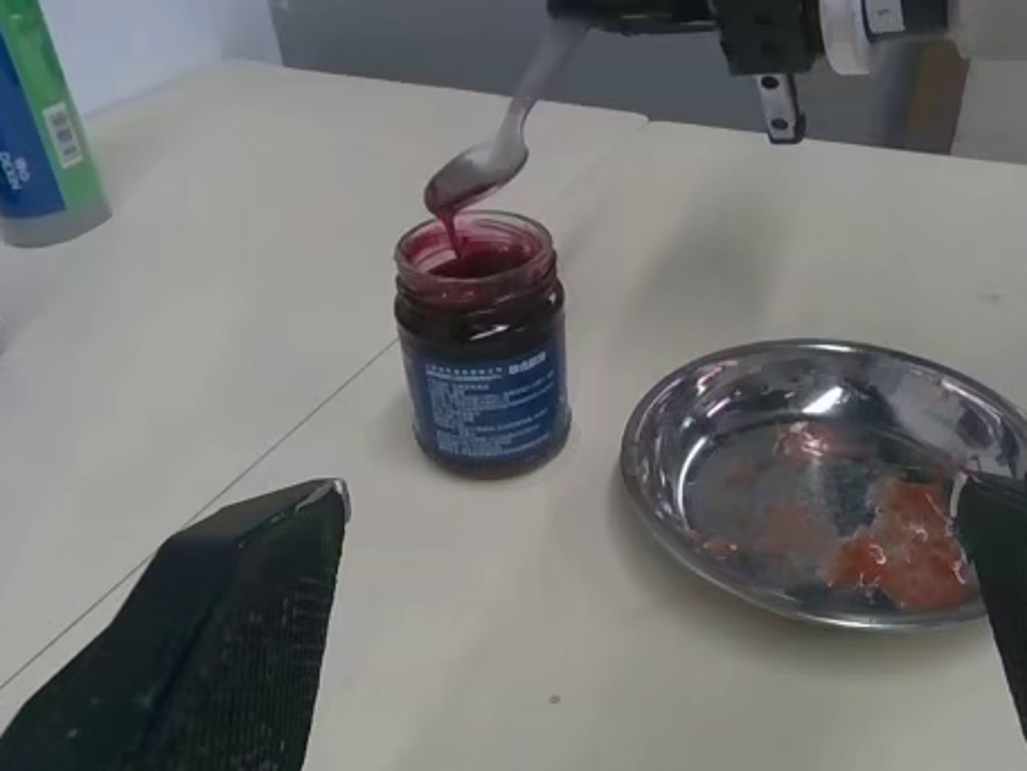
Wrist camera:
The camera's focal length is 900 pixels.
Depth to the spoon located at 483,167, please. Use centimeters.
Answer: 29.6 cm
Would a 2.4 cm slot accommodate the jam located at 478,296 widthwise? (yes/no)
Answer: No
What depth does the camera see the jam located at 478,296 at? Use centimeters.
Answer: 27.0 cm
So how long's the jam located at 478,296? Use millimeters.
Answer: 90 mm
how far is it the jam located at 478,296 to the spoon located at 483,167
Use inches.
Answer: 2.1 in
